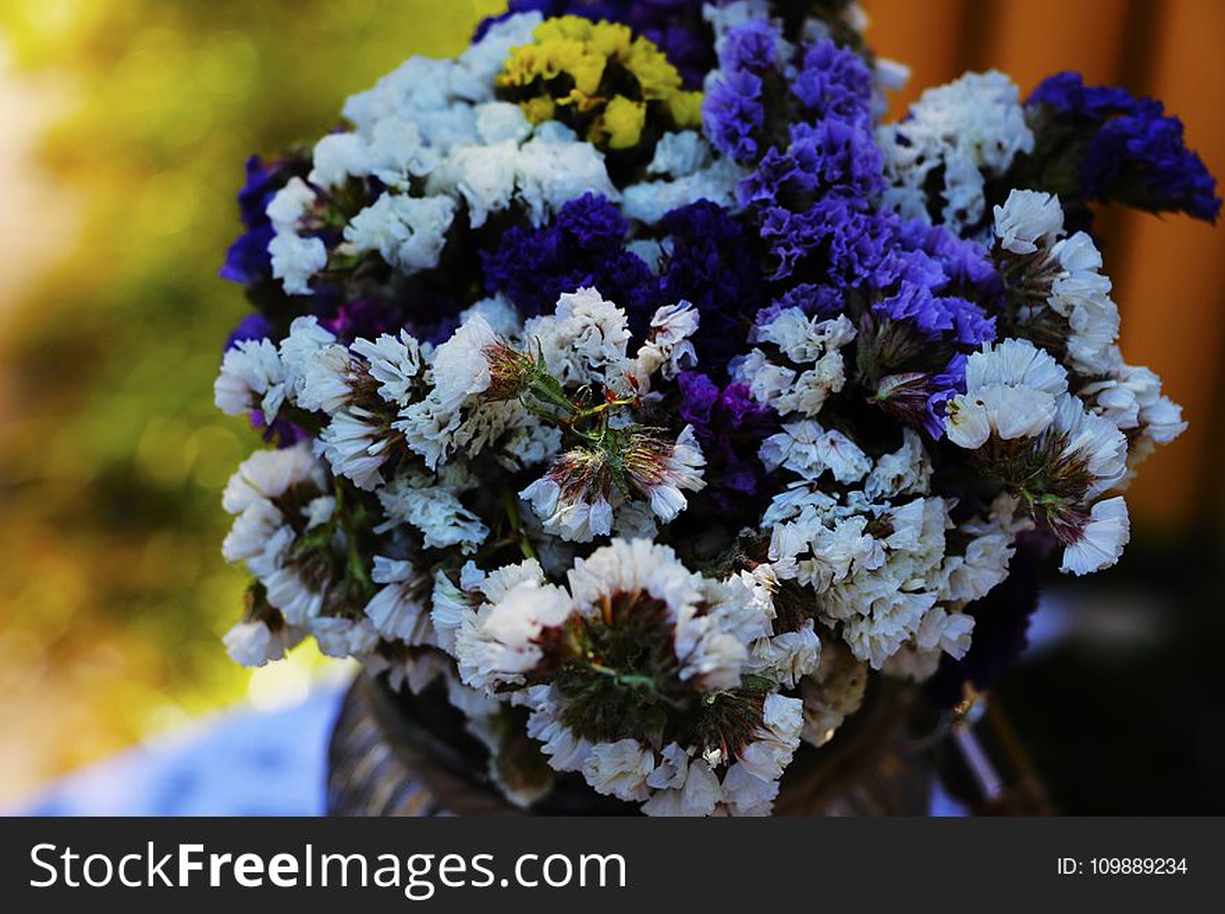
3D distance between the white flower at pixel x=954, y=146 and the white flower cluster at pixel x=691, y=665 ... 0.183 m.
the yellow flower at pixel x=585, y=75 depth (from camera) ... 0.447 m.
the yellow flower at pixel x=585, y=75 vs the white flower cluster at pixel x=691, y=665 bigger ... The white flower cluster.
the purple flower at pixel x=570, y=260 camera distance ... 0.419 m.
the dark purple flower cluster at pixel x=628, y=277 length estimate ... 0.069 m.
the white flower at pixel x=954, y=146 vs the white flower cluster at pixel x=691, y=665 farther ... The white flower.
